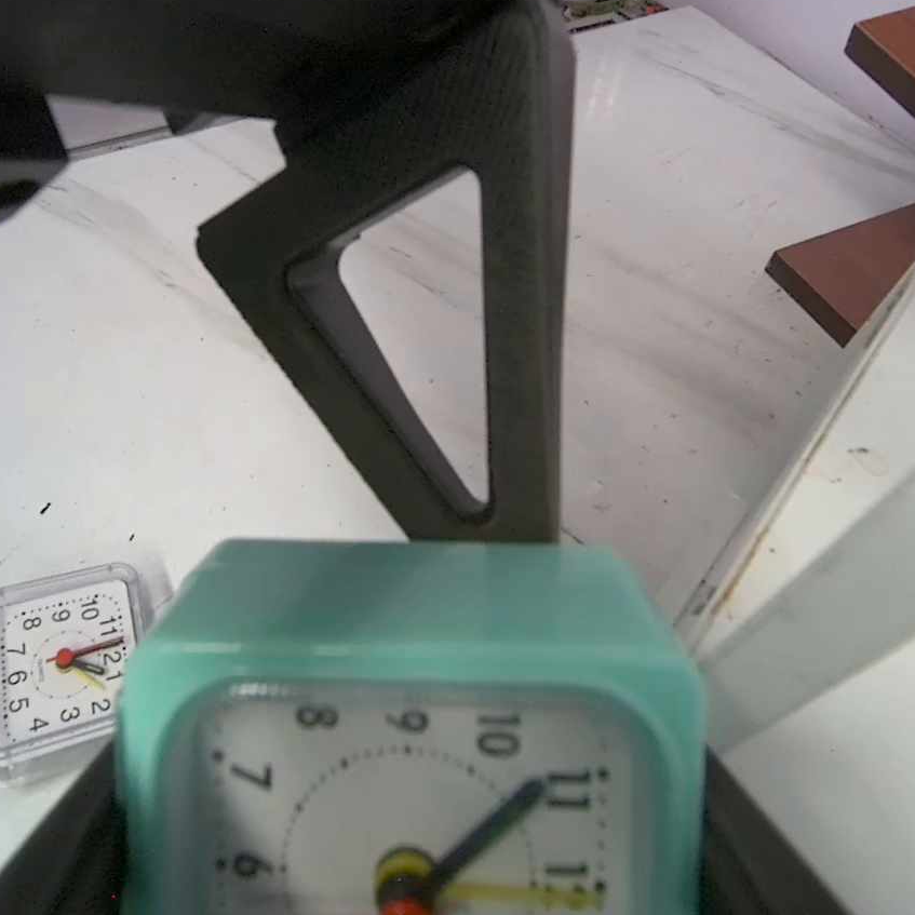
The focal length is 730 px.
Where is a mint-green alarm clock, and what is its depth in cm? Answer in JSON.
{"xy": [408, 726], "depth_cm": 7.2}
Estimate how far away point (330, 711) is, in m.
0.072
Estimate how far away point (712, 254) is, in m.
0.483
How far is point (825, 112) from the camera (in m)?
0.599
